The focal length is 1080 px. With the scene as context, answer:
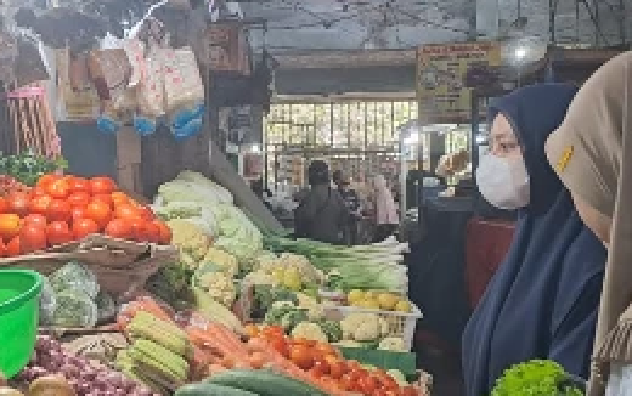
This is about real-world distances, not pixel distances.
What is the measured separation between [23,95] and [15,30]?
264cm

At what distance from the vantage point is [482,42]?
16657 millimetres

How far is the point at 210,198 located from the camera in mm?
9234

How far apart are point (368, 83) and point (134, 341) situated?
15.8m

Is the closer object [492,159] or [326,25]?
[492,159]

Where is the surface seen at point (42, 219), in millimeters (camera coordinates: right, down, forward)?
(-1277, 101, 4956)

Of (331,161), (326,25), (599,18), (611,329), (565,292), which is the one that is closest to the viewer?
(611,329)

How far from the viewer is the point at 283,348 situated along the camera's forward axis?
5536 mm

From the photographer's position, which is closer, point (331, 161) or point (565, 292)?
point (565, 292)

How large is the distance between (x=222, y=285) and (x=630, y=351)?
485cm

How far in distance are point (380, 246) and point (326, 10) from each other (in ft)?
27.9

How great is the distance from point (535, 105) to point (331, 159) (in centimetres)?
2498

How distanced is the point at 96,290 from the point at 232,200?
5.54 metres

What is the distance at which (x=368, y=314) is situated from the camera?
7375mm

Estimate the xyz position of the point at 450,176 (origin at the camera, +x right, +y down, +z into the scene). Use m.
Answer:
(2.38, -0.38, 19.98)

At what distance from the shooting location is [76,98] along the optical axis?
330 inches

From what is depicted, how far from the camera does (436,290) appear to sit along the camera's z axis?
447 inches

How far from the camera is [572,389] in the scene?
8.04 ft

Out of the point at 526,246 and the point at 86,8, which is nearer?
the point at 526,246

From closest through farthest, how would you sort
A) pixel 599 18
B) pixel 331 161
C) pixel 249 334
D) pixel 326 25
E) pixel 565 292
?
1. pixel 565 292
2. pixel 249 334
3. pixel 599 18
4. pixel 326 25
5. pixel 331 161

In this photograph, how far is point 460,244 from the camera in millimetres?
11277

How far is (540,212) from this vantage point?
3.73 m

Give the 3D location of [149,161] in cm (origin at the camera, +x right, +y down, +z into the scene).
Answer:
(-158, -35, 1021)
